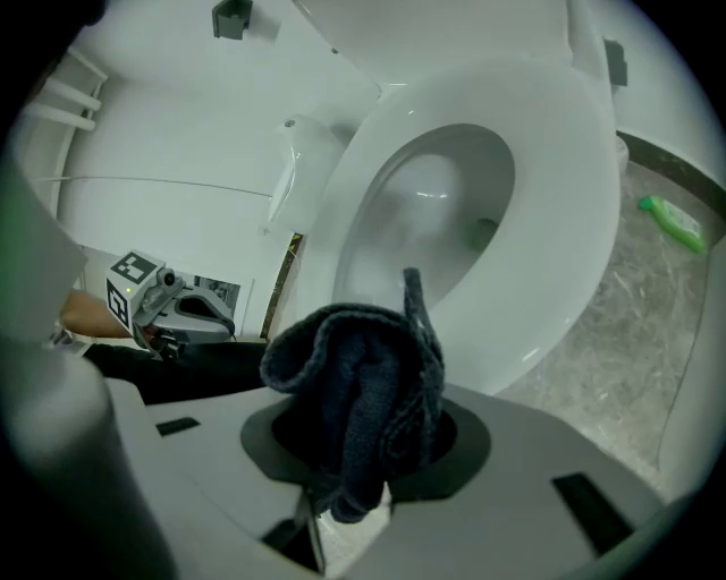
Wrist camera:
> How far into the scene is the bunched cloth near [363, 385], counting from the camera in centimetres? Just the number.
7.2
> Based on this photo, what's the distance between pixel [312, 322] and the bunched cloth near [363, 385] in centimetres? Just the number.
3.7
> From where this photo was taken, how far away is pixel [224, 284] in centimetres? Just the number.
145.8
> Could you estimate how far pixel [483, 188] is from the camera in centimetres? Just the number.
26.5
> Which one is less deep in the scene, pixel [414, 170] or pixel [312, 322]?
pixel [312, 322]
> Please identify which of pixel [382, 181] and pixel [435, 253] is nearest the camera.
pixel [382, 181]
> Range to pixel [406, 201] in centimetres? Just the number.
31.6
